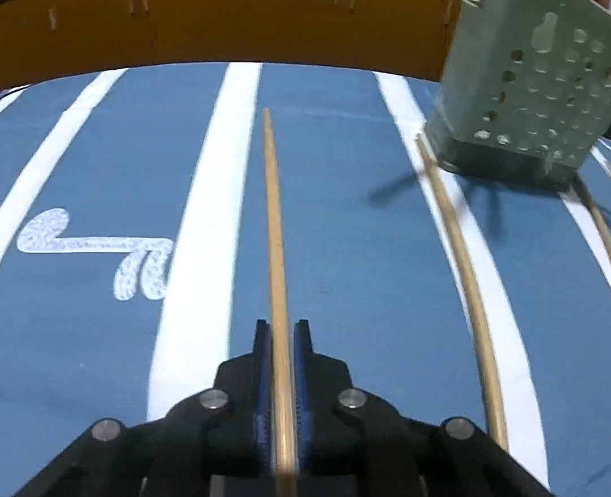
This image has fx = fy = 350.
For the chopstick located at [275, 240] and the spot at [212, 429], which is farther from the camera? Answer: chopstick located at [275, 240]
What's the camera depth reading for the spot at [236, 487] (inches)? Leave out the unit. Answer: 3.8
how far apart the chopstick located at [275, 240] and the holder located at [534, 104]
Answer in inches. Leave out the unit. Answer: 7.0
